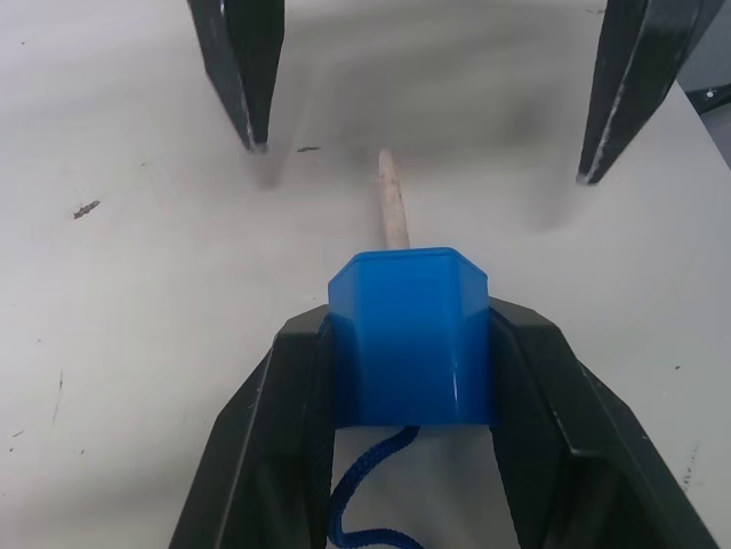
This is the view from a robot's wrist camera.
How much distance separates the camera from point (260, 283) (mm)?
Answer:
approximately 113 millimeters
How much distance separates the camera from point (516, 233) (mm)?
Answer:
approximately 112 millimeters
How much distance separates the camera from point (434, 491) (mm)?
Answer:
approximately 85 millimeters
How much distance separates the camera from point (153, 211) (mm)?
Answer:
approximately 127 millimeters
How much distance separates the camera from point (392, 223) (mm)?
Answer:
approximately 110 millimeters
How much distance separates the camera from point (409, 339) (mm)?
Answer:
approximately 77 millimeters
